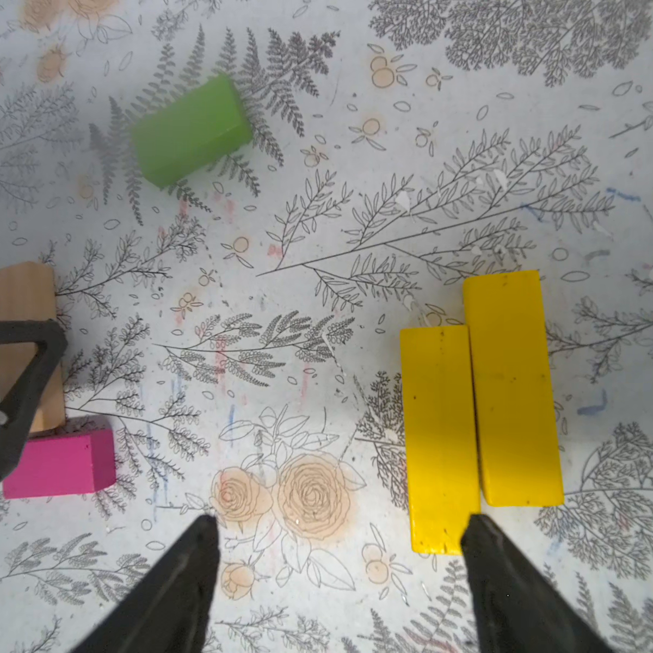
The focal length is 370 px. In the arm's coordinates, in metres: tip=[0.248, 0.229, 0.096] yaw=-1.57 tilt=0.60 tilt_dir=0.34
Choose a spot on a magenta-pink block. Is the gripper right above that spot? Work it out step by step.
Magenta-pink block: at (61, 467)
Spot straight below the gripper: (381, 456)
Offset right in the picture ≈ -0.167 m
Offset up in the picture ≈ -0.012 m
Picture right, in the arm's axes = (cos(yaw), sin(yaw)) = (cos(-1.57), sin(-1.57)) = (0.001, -1.000)
Picture up, in the arm's axes = (-sin(yaw), cos(yaw)) = (1.000, 0.001)
Move = offset right · picture right + offset up · picture up = -0.167 · (0.001, -1.000) + (-0.012) · (1.000, 0.001) = (-0.012, 0.167) m
New position = tip + move = (0.248, 0.229) + (-0.012, 0.167) = (0.236, 0.396) m
Length of the move = √((-0.012)² + 0.167²) = 0.167 m
Lined up (within 0.02 m)? 0.167 ≥ 0.02, so no
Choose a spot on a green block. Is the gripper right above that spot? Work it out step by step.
Green block: at (191, 132)
Spot straight below the gripper: (381, 456)
Offset right in the picture ≈ -0.097 m
Offset up in the picture ≈ 0.152 m
Picture right, in the arm's axes = (cos(yaw), sin(yaw)) = (cos(-1.57), sin(-1.57)) = (0.001, -1.000)
Picture up, in the arm's axes = (-sin(yaw), cos(yaw)) = (1.000, 0.001)
Move = offset right · picture right + offset up · picture up = -0.097 · (0.001, -1.000) + 0.152 · (1.000, 0.001) = (0.152, 0.097) m
New position = tip + move = (0.248, 0.229) + (0.152, 0.097) = (0.400, 0.326) m
Length of the move = √(0.152² + 0.097²) = 0.180 m
Lined up (within 0.02 m)? 0.180 ≥ 0.02, so no
